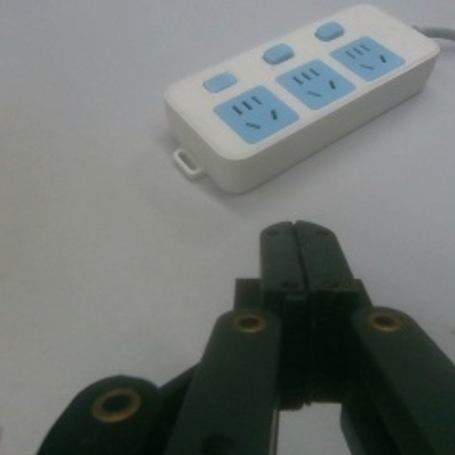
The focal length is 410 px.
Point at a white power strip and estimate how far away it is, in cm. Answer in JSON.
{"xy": [273, 103], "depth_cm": 22.1}
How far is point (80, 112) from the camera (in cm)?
25.6
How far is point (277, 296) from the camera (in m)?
0.081
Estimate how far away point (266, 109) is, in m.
0.219
